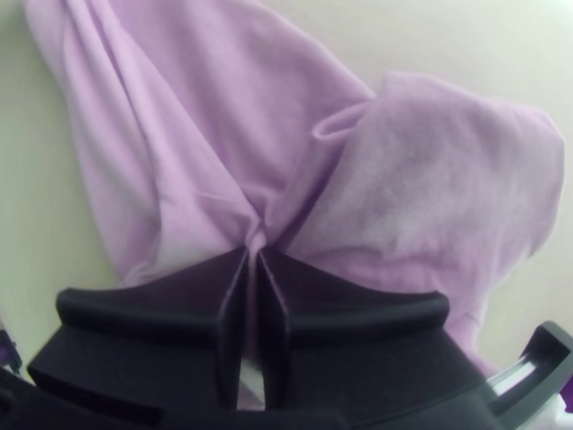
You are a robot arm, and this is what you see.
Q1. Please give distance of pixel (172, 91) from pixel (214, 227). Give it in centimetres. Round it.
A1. 7 cm

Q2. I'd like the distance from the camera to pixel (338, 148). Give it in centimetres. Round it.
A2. 10 cm

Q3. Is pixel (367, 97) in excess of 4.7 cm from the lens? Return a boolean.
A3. true

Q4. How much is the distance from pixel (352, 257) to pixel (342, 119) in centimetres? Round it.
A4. 5 cm

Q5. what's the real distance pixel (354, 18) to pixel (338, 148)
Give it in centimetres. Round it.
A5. 6 cm

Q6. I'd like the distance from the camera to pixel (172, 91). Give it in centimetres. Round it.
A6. 11 cm

